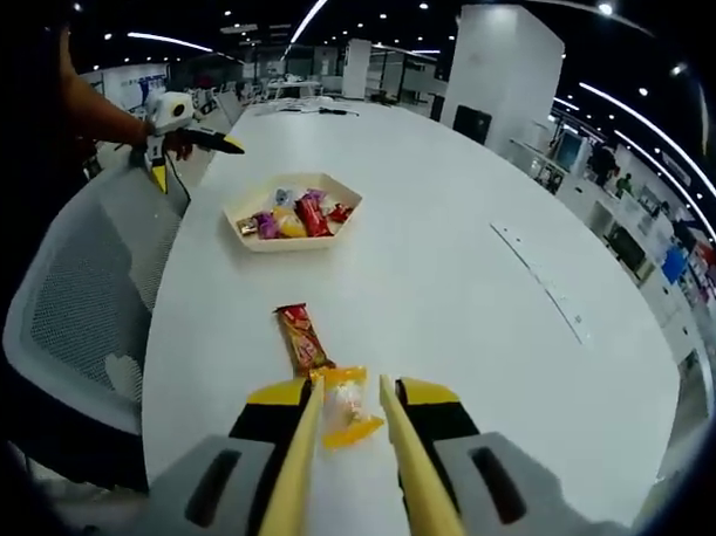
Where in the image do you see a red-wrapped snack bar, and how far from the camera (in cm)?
(300, 336), 22.3 cm

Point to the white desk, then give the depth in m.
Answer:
(476, 283), 0.320 m

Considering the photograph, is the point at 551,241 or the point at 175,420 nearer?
the point at 175,420

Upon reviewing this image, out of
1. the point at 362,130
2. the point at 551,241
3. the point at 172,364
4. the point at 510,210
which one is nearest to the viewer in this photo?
the point at 172,364

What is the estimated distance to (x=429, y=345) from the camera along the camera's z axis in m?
0.24

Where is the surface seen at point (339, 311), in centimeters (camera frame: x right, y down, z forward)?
(-2.0, 4.7, 26.2)

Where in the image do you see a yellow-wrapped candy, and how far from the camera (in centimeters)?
[347, 414], 17.1 centimeters

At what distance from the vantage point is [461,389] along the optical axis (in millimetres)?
209

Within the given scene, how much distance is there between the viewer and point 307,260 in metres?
0.31

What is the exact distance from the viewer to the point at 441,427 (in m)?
0.07

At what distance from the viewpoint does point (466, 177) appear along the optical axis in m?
0.63

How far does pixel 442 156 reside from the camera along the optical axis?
73.8 cm

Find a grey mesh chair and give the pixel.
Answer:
(83, 295)

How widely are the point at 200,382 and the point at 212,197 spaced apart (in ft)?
1.18

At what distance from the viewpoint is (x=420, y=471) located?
48mm

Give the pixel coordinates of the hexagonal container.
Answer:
[256, 239]

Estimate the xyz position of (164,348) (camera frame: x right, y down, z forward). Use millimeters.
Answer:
(-206, 84, 193)

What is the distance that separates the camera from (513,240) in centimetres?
42.2

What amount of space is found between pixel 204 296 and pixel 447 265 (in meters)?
0.32

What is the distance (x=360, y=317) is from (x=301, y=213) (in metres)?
0.18

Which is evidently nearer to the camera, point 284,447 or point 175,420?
point 284,447

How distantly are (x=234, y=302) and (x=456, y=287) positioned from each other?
0.28 meters
